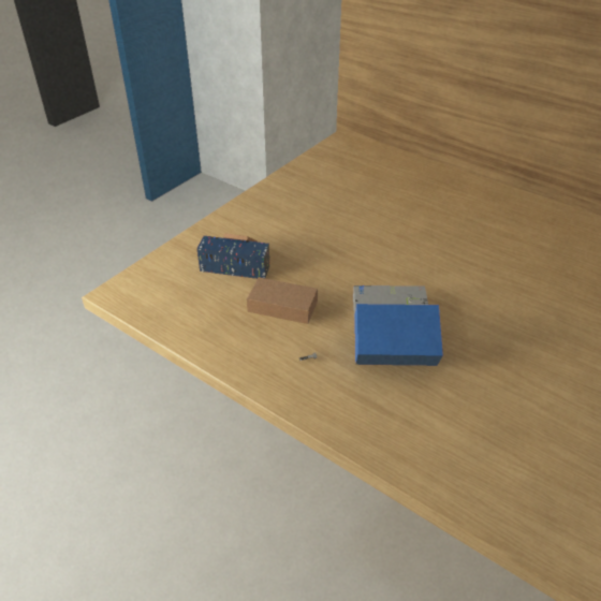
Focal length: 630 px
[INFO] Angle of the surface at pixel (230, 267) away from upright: 0 degrees
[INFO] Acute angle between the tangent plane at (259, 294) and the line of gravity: 89 degrees
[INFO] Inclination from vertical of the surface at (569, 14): 0 degrees
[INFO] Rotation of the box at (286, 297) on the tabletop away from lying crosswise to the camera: 16 degrees
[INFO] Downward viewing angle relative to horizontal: 41 degrees
